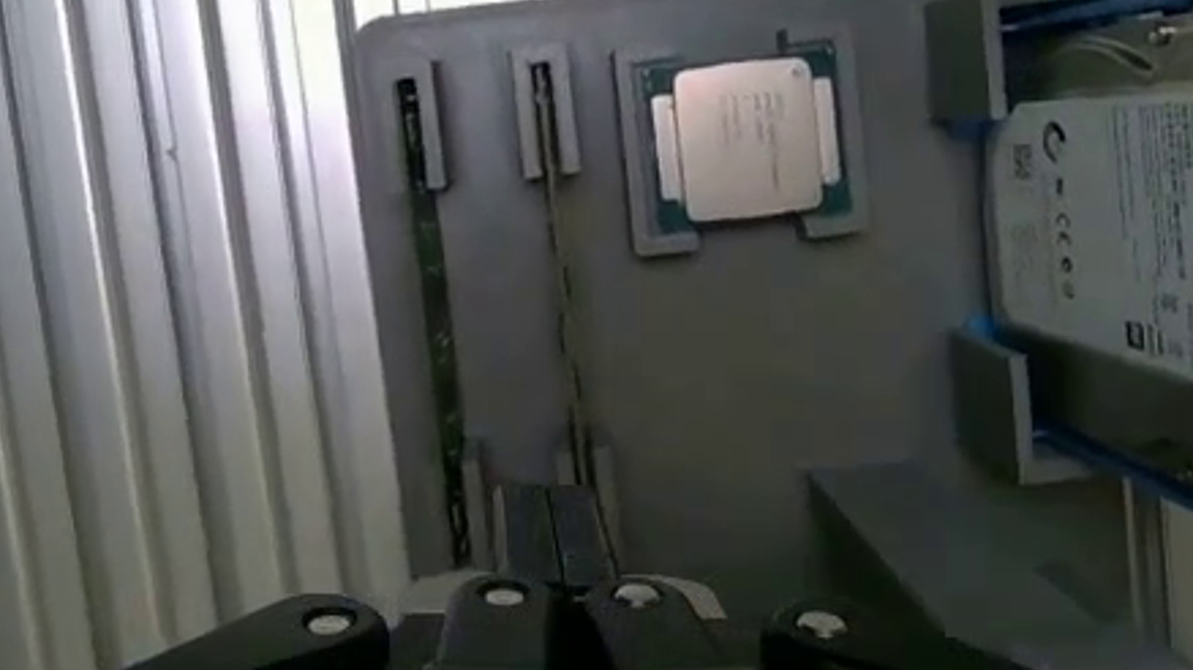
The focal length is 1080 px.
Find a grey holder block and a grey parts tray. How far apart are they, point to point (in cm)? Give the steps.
Grey holder block: pixel (990, 377), depth ≈ 28.4 cm
Grey parts tray: pixel (758, 352), depth ≈ 31.0 cm
Gap in the image plane ≈ 5.5 cm
Depth gap = 31.0 - 28.4 = 2.6 cm
Distance = sqrt(gap in the image plane^2 + depth gap^2) = sqrt(5.5^2 + 2.6^2) = 6.1 cm
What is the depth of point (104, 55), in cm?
32.0
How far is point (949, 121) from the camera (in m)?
0.300
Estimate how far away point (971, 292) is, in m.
0.307
